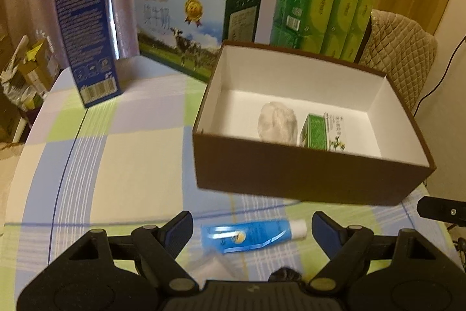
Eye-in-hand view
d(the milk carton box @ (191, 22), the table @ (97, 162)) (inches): 12.3
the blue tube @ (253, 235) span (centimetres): 14.0
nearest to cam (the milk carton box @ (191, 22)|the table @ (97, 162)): table
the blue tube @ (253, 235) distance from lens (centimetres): 30.8
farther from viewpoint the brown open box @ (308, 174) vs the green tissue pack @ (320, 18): green tissue pack
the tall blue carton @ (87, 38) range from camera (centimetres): 31.6
